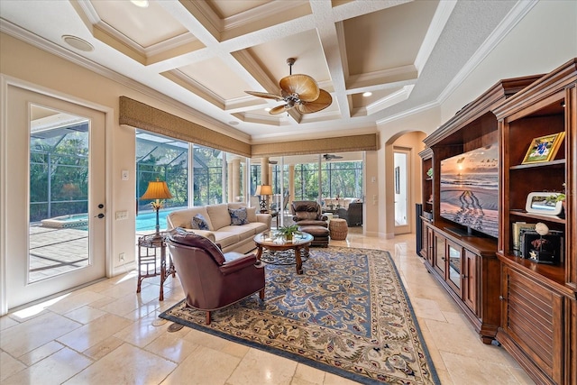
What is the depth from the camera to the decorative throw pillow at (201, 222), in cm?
369.1
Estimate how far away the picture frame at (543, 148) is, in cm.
152.4
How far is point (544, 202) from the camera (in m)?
1.519
